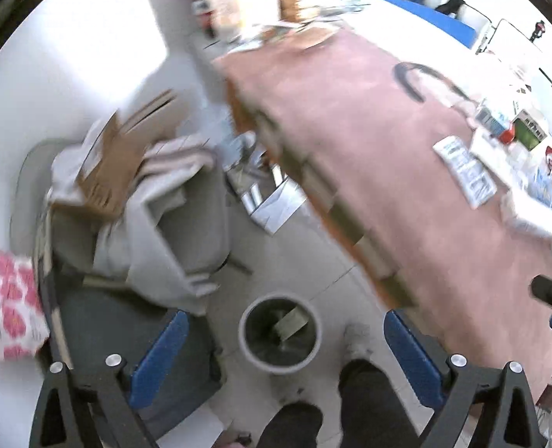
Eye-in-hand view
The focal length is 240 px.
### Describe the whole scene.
A cluttered desk with a reddish-brown top stands on the right, with a grey chair on the left that has clothing draped over it. A round bin sits on the pale tiled floor between them. Blue gripper parts show at the bottom of the view, along with someone's dark shoes or feet.

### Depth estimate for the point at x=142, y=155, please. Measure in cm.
51.0

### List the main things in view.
Desk, chair, draped clothing, round bin, cables, small desk items, blue gripper parts

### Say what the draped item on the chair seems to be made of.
Fabric

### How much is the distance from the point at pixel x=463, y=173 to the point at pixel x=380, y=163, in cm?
13.8

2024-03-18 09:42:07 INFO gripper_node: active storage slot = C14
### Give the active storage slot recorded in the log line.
C14

